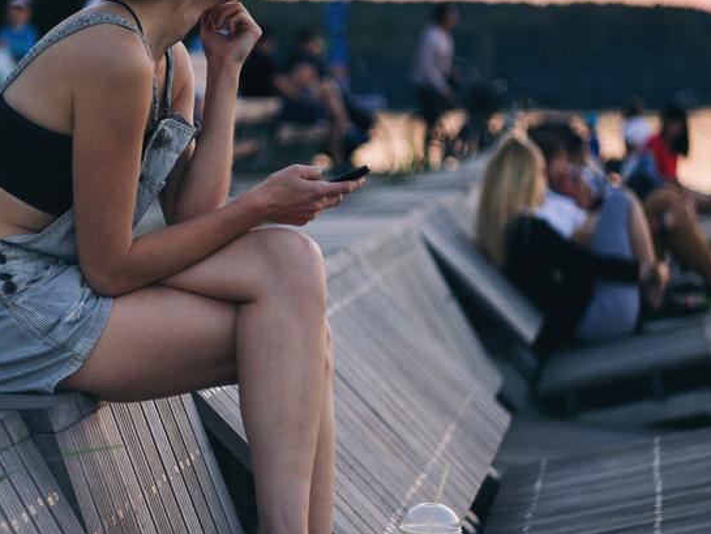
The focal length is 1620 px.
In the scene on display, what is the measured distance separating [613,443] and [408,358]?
1552 millimetres

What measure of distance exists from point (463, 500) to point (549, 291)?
14.8ft

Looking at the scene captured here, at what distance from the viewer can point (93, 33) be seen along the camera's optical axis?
322 cm

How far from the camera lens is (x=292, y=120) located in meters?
16.5

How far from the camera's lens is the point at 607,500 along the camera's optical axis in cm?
580

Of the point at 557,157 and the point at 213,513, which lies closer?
the point at 213,513

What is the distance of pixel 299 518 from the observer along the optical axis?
3210 millimetres

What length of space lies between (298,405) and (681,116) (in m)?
13.4

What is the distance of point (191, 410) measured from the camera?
399 centimetres

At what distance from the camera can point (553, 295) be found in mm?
10065

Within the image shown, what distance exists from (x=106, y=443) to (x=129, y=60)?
0.81 metres

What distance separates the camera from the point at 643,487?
577 cm

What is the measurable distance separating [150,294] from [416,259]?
519cm

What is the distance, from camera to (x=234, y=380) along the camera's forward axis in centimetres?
338

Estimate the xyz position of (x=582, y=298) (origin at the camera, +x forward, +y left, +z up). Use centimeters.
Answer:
(996, -137, -19)

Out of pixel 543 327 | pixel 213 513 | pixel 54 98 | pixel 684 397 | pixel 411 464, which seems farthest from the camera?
pixel 543 327

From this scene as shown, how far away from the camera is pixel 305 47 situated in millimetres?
17376

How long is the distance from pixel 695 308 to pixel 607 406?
230 cm

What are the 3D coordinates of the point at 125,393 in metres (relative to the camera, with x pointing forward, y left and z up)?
(3.34, 0.48, -0.26)

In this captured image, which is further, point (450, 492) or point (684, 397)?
point (684, 397)

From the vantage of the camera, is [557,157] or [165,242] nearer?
[165,242]

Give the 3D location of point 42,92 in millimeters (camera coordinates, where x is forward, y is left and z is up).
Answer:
(3234, 634, 354)

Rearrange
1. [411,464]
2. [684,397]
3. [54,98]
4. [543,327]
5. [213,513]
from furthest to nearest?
[543,327] > [684,397] > [411,464] > [213,513] > [54,98]
